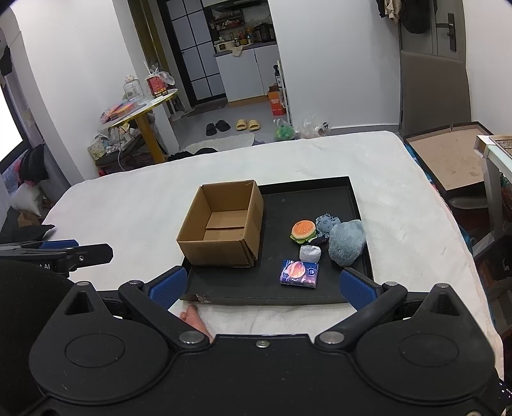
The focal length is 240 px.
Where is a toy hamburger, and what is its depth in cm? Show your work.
Pixel: (304, 230)
Opposite edges: (290, 235), (315, 228)
Size in the image = √((315 - 290)² + (235 - 228)²) = 26 px
Actual size ≈ 5.6 cm
Distance from the camera = focal length · actual size / size in the image = 240 · 5.6 / 26 = 51.7 cm
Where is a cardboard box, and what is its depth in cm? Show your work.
Pixel: (219, 233)
Opposite edges: (184, 221), (261, 224)
Size in the image = √((261 - 184)² + (224 - 221)²) = 77 px
Actual size ≈ 17.3 cm
Distance from the camera = focal length · actual size / size in the image = 240 · 17.3 / 77 = 53.9 cm
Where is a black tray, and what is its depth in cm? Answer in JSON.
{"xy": [290, 203], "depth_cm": 62.0}
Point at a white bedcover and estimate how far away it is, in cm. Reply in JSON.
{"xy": [136, 211], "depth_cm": 77.6}
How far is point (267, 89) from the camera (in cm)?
259.5
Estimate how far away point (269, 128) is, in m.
2.047
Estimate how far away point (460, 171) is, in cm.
55.3
